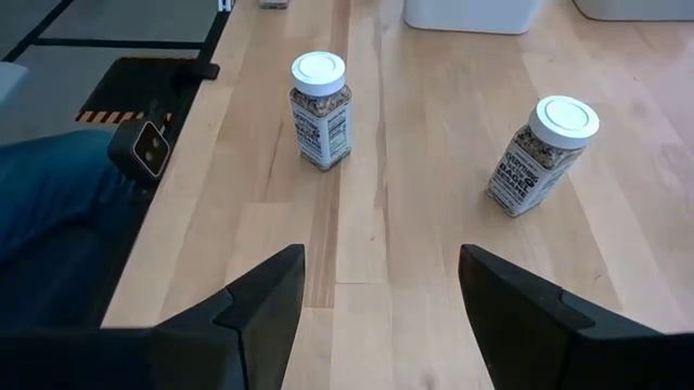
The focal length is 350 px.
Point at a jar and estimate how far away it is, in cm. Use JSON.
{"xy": [550, 141], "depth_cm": 25.6}
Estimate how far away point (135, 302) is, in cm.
28.7
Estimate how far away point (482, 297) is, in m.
0.090
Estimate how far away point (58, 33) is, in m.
2.021
